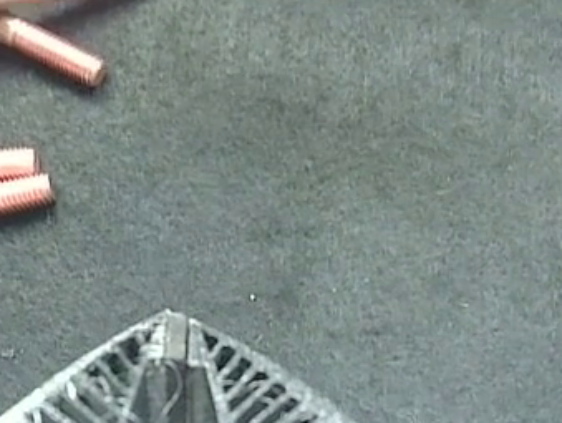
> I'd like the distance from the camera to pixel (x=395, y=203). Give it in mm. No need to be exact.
~218 mm.
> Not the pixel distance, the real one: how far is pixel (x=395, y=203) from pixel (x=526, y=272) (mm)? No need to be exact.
~39 mm.
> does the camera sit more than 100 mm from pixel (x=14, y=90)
Yes.
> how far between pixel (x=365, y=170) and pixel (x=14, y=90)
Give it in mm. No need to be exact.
~112 mm.
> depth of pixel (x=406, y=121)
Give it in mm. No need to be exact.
~226 mm.
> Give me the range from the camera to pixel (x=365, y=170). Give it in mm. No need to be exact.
~222 mm.
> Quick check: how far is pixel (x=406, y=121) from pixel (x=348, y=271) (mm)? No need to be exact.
~49 mm.
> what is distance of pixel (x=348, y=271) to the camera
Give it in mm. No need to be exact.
~212 mm.
